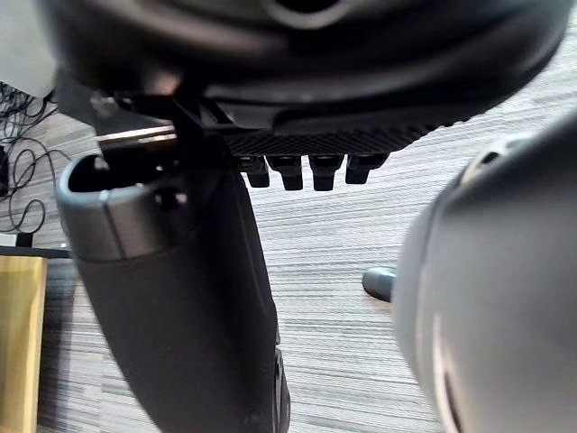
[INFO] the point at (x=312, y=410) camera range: 0.57m
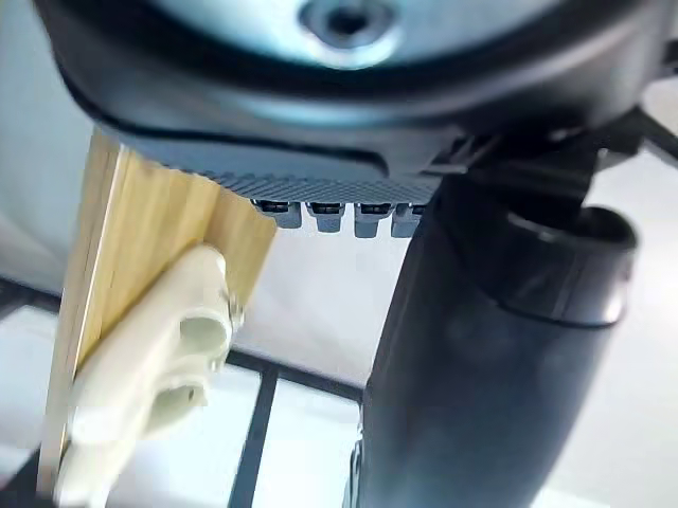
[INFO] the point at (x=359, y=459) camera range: 0.08m
